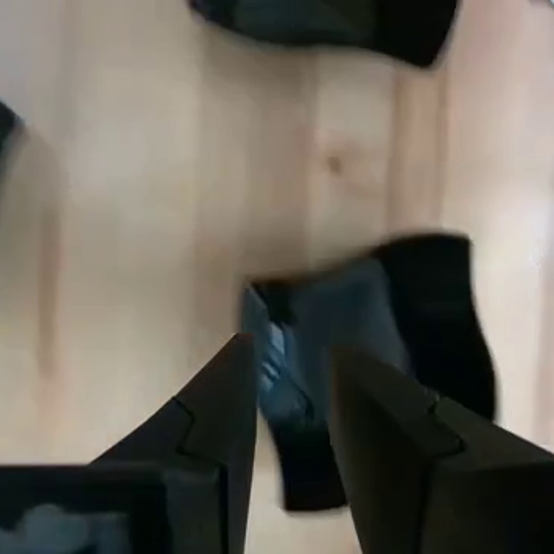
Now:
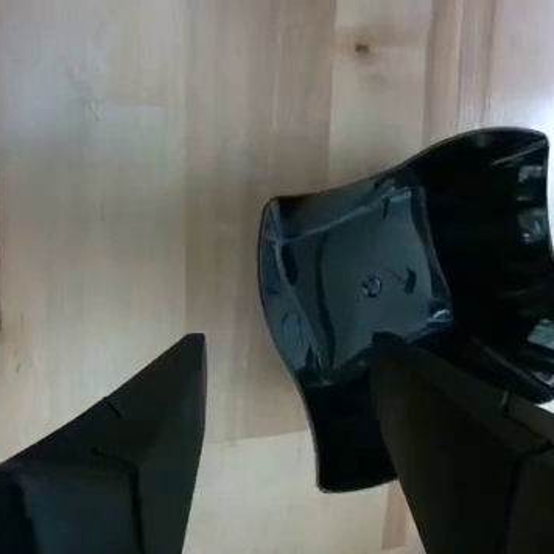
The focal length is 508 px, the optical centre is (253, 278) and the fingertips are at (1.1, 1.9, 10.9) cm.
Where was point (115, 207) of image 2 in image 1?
[142, 276]
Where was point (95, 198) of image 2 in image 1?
[127, 267]
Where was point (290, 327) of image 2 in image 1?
[272, 384]
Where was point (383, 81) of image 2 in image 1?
[352, 186]
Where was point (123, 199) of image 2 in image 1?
[147, 270]
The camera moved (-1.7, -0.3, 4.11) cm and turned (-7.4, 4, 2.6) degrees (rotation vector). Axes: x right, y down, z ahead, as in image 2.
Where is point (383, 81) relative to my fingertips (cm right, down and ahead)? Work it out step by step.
In image 1: (352, 186)
Lens distortion: small
With the camera's turn undone = (352, 186) rotated by (7.4, -4, -2.6) degrees = (312, 114)
Disparity in x = 312 - 383 = -71 px
Pixels from centre = 312 - 253 = 59 px
Depth = (focal length × move right - pixels from centre × move ahead) / disparity = (508 × (-1.7) - 59 × 4.11) / (-71) = (-863.6 - 242.49) / (-71) = -1106.09 / (-71) = 15.6 cm
Right of the camera = (x - centre x) × depth / focal length = (383 - 253) × 15.6 / 508 = 4.0 cm
Down from the camera = (y - centre y) × depth / focal length = (81 - 278) × 15.6 / 508 = -6.0 cm
Offset = (right, down, depth) - fingertips = (4.0, -6.0, 15.6) - (1.1, 1.9, 10.9) = (2.9, -7.9, 4.7) cm
Would closing now pinch that exact spot? no
